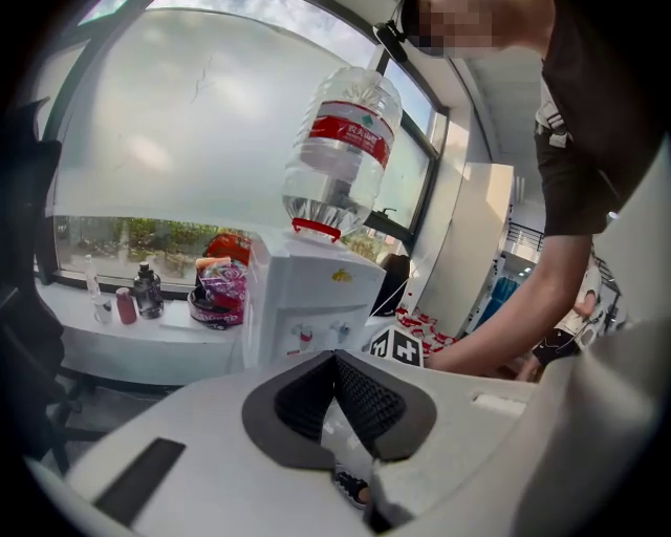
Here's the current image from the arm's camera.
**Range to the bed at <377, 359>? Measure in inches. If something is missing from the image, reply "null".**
null

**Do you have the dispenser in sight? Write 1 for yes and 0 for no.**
1

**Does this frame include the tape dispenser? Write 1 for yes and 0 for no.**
0

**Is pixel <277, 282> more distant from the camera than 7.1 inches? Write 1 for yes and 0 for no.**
1

